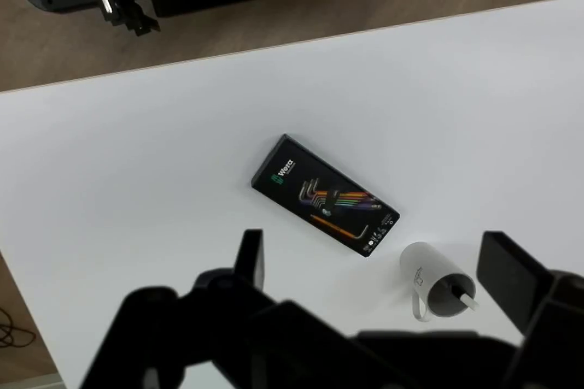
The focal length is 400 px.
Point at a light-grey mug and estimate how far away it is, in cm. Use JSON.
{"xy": [427, 266], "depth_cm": 67.5}
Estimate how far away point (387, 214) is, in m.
0.684
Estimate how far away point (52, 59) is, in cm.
120.3
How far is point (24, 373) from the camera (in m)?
1.574
